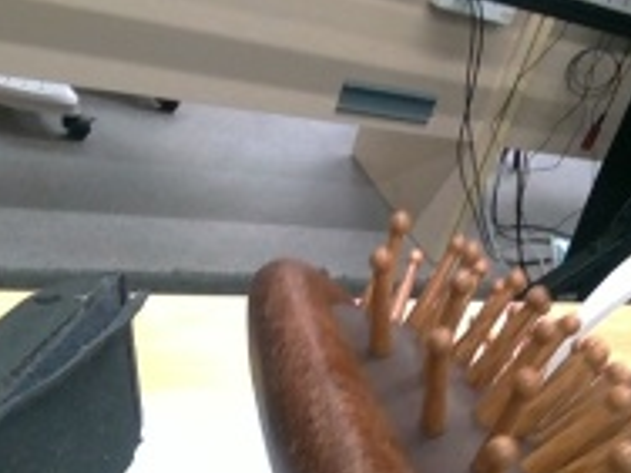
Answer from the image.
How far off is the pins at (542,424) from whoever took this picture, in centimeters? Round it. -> 7
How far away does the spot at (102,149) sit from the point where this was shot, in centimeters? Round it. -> 177
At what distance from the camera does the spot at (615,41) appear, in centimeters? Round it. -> 150
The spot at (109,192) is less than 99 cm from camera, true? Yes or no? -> No
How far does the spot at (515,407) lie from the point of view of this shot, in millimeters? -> 72
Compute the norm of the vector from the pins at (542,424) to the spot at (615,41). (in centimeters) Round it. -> 162
